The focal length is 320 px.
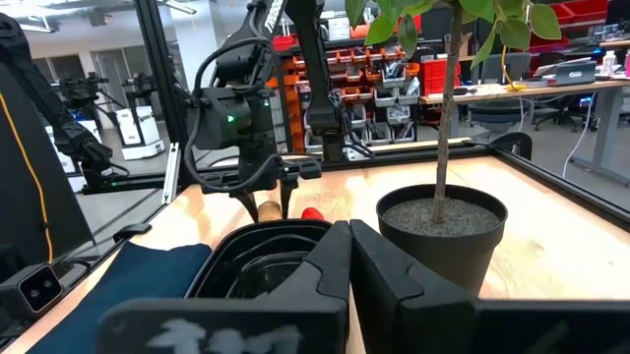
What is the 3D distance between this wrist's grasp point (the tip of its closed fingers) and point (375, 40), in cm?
20.9

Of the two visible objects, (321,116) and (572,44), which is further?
(572,44)

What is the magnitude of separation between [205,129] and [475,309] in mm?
411

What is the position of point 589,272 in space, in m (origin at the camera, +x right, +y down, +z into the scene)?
(0.302, 0.105, 0.349)

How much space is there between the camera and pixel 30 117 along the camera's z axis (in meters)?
1.897

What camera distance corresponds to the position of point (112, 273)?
1.395ft

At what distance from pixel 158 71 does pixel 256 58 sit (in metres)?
0.379

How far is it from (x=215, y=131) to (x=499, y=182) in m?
0.507

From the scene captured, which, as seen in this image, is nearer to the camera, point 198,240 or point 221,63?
point 221,63

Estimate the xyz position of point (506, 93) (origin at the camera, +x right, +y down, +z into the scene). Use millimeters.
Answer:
(1284, -568, 2132)

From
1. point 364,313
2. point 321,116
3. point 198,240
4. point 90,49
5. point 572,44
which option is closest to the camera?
point 364,313

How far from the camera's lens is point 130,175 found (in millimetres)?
819

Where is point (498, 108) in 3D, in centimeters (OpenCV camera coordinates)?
(150.0, -57.0, 260.1)

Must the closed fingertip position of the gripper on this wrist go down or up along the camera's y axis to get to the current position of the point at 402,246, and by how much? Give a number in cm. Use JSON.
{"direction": "down", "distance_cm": 4.4}

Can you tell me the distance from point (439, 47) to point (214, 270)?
2864mm

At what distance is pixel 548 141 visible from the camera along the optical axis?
3.193 m

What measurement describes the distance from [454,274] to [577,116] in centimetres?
438.6

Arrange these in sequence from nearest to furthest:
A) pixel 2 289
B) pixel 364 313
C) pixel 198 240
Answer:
pixel 364 313, pixel 2 289, pixel 198 240

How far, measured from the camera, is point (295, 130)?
8.512 ft

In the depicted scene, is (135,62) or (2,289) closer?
(2,289)

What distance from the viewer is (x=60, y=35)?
390.8 cm

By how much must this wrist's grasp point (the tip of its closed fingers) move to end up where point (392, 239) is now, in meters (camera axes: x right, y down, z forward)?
(0.061, 0.039, 0.189)

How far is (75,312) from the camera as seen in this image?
1.192ft

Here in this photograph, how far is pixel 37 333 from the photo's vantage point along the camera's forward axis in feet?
1.136

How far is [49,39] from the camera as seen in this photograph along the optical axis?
12.791ft

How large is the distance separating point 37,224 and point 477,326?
2.511 meters

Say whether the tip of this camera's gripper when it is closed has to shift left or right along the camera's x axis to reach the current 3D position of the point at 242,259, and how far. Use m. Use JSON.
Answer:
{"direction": "left", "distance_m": 0.105}
